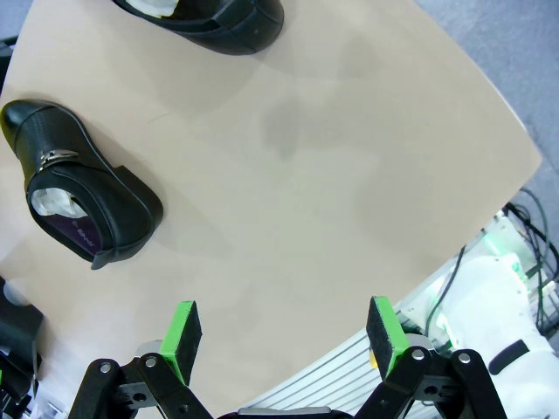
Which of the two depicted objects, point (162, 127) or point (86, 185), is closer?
point (86, 185)

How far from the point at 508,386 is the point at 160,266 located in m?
0.470

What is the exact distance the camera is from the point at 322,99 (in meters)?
0.268

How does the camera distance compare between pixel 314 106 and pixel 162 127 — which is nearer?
pixel 314 106

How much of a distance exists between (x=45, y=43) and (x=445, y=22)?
3.853ft

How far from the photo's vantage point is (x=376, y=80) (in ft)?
0.832

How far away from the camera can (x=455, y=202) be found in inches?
11.41

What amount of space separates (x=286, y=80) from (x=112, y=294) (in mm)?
378

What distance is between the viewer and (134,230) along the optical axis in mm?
286

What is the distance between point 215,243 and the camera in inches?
13.73

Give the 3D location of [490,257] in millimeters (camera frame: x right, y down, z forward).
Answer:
(335, 67, 422)

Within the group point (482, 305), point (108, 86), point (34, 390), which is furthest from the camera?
point (34, 390)

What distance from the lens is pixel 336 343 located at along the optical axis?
391 mm

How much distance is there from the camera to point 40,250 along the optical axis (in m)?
0.407

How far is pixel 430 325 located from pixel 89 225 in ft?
1.788

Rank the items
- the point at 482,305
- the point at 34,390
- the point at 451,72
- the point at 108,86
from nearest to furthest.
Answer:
the point at 451,72
the point at 108,86
the point at 482,305
the point at 34,390

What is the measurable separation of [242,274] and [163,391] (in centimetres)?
28.3

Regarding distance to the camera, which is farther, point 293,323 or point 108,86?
point 293,323

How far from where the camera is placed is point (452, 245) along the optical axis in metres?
0.310

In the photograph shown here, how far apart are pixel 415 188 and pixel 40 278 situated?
1.924 ft

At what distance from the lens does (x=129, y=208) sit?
28.5cm

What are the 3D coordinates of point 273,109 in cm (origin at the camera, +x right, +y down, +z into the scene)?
(-0.5, -9.7, 27.8)

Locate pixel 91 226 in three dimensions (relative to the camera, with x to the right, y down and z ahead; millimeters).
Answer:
(-205, 12, 303)
